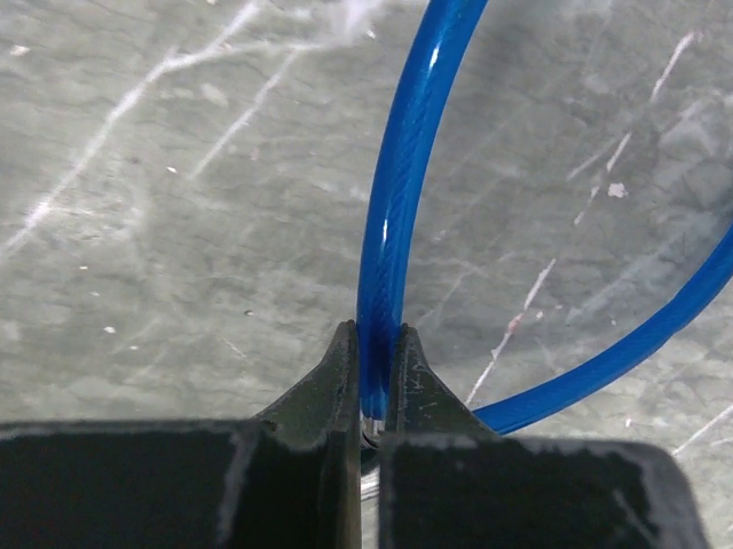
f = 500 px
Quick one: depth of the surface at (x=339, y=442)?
approximately 6.8cm
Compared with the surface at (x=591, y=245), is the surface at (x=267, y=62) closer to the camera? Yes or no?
yes
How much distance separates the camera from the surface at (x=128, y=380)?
approximately 20.6cm
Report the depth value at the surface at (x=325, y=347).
approximately 20.8cm
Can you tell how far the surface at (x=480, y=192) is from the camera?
approximately 19.1cm
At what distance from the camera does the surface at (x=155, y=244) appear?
approximately 18.8cm
